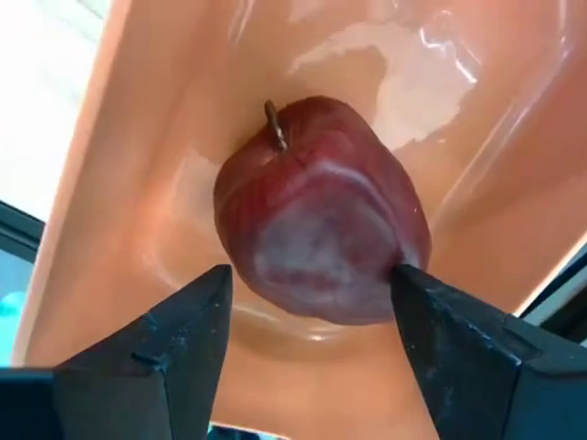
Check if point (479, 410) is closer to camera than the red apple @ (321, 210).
yes
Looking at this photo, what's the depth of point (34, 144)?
Point (34, 144) has a depth from the camera of 140 mm.
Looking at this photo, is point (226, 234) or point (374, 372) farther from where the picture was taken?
When point (226, 234) and point (374, 372) are compared by camera distance, the farther is point (374, 372).
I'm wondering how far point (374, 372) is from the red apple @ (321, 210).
Between the red apple @ (321, 210) and point (374, 372), the distance is 92 mm.
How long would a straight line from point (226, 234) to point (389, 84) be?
As the crow flies, point (226, 234) to point (389, 84) is 78 mm.
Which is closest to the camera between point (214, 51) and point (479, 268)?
In the comparison between point (214, 51) and point (479, 268), the closer to the camera is point (214, 51).
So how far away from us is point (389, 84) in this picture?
The camera's distance to point (389, 84) comes out to 141 mm.
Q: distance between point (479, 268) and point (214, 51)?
The segment joining point (479, 268) and point (214, 51) has a length of 123 mm.
